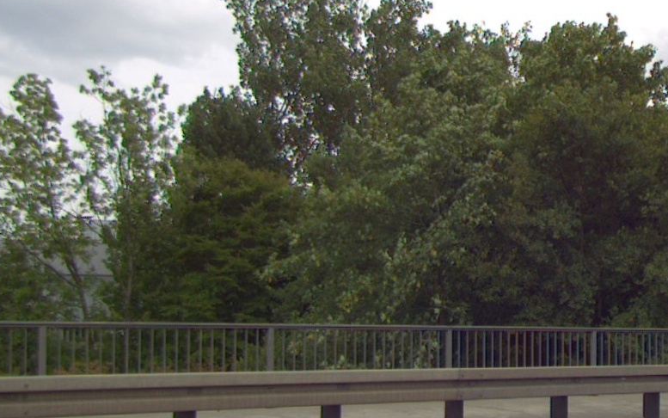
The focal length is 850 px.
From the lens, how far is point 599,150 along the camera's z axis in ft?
58.1

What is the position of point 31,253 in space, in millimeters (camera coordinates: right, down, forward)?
(-11672, 1815, 36311)

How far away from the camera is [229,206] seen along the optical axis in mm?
40542

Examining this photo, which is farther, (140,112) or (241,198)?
(241,198)

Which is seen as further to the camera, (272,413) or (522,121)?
(522,121)

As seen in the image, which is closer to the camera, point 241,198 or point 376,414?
point 376,414

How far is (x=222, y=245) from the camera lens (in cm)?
3821

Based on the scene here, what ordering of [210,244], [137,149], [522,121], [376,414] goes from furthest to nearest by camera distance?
[210,244] > [137,149] > [522,121] > [376,414]

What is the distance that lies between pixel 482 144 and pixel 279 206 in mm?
19579

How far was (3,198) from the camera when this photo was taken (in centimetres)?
3477

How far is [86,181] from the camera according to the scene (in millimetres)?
37004

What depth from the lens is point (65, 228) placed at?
37378 millimetres

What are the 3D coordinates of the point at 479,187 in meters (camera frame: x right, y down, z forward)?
(3.34, -0.50, 19.45)

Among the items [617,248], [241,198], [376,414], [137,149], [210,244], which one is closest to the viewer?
[376,414]

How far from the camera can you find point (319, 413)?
9.41m

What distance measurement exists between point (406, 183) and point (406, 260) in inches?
93.8

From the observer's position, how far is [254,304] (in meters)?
38.7

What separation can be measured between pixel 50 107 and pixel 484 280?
25.8 meters

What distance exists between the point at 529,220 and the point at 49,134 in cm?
2548

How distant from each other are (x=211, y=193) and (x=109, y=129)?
480 centimetres

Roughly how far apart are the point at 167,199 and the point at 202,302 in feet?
14.8

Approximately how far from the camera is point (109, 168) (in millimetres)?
39341

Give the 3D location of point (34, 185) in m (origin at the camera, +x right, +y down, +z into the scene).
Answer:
(-11.61, -0.75, 36.85)
